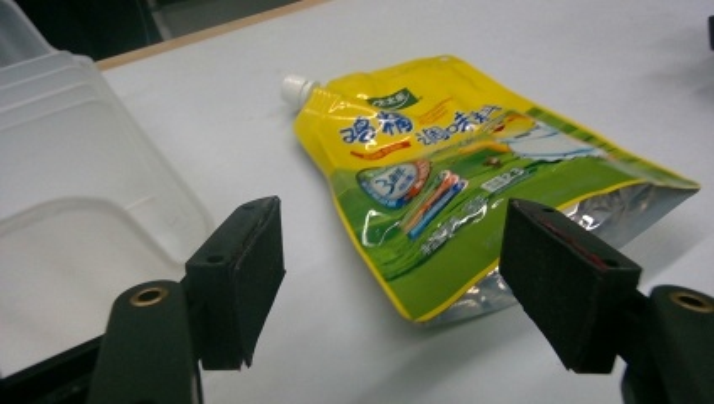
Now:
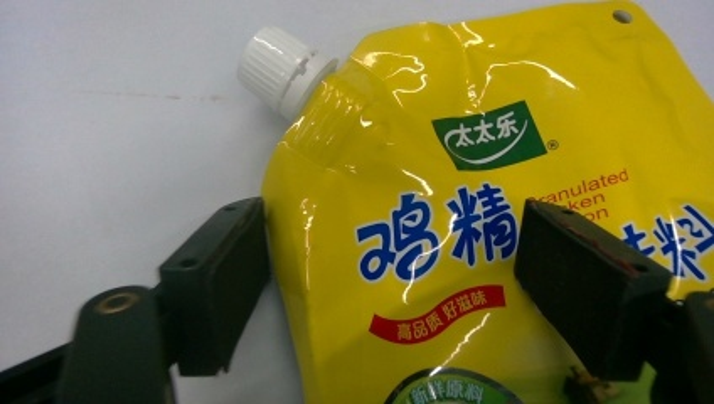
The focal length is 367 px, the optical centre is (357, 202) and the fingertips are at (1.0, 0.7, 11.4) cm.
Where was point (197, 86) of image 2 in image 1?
[261, 113]
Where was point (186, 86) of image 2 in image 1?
[256, 113]
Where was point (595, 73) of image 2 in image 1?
[434, 75]
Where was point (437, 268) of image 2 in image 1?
[377, 137]
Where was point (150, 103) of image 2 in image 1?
[240, 121]
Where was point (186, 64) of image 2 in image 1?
[253, 108]
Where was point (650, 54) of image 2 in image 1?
[458, 67]
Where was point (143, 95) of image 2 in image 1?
[236, 119]
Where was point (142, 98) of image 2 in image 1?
[236, 120]
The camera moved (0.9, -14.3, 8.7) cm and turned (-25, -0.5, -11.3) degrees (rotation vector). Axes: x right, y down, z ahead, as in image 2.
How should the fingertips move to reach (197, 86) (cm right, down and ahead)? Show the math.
In image 1: (261, 113)
Lens distortion: small
With the camera's turn undone = (261, 113) rotated by (25, 0.5, 11.3) degrees = (283, -114)
Disparity in y = -114 - 86 = -200 px
Pixels from centre = -114 - 202 = -316 px
Depth = (focal length * move down - pixels from centre * move ahead) / disparity = (367 * (-14.3) - (-316) * 8.7) / (-200) = (-5248.1 - (-2749.2)) / (-200) = -2498.9 / (-200) = 12.5 cm
Right of the camera = (x - centre x) * depth / focal length = (197 - 357) * 12.5 / 367 = -5.4 cm
Down from the camera = (y - centre y) * depth / focal length = (86 - 202) * 12.5 / 367 = -4.0 cm
From the fingertips = (right, down, depth) - fingertips = (-5.4, -4.0, 12.5) - (1.0, 0.7, 11.4) = (-6.4, -4.7, 1.1) cm
If I closed now, would that point be between the fingertips? no
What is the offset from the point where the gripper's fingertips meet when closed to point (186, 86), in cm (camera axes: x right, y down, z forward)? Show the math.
In image 1: (256, 113)
Lens distortion: small
With the camera's turn undone = (256, 113) rotated by (25, 0.5, 11.3) degrees = (277, -115)
Disparity in y = -115 - 86 = -201 px
Pixels from centre = -115 - 202 = -317 px
Depth = (focal length * move down - pixels from centre * move ahead) / disparity = (367 * (-14.3) - (-317) * 8.7) / (-201) = (-5248.1 - (-2757.9)) / (-201) = -2490.2 / (-201) = 12.4 cm
Right of the camera = (x - centre x) * depth / focal length = (186 - 357) * 12.4 / 367 = -5.8 cm
Down from the camera = (y - centre y) * depth / focal length = (86 - 202) * 12.4 / 367 = -3.9 cm
From the fingertips = (right, down, depth) - fingertips = (-5.8, -3.9, 12.4) - (1.0, 0.7, 11.4) = (-6.8, -4.6, 1.0) cm
If I closed now, would that point be between the fingertips? no
